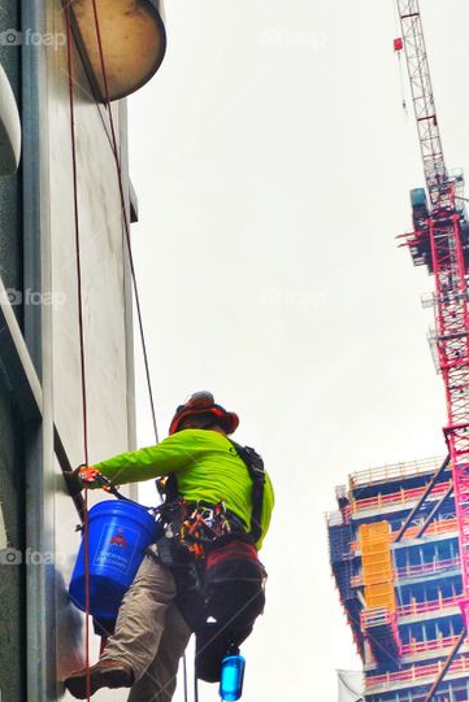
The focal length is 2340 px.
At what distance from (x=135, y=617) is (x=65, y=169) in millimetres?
2661

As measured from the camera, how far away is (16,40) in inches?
418

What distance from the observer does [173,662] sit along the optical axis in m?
9.81

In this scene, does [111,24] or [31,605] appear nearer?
[31,605]

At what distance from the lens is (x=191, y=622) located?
395 inches

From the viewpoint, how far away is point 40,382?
9.46m

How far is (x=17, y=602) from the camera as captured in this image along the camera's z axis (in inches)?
345

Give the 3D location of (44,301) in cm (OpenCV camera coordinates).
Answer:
(-79, -20, 973)

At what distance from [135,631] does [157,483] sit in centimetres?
142

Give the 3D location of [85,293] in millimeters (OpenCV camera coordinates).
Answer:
(-742, -283, 11664)

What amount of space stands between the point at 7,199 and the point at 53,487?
48.0 inches

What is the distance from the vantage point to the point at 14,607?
8.69 m

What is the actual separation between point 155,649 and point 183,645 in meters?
0.50

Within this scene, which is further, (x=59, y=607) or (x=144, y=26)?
(x=144, y=26)

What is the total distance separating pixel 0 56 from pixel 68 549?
218 cm

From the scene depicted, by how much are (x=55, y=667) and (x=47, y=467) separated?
2.66 ft

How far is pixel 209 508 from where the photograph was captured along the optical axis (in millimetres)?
10102

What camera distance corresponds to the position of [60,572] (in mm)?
9571

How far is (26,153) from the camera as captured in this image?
10.3 m

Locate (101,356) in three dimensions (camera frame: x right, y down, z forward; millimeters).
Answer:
(-678, 27, 12000)
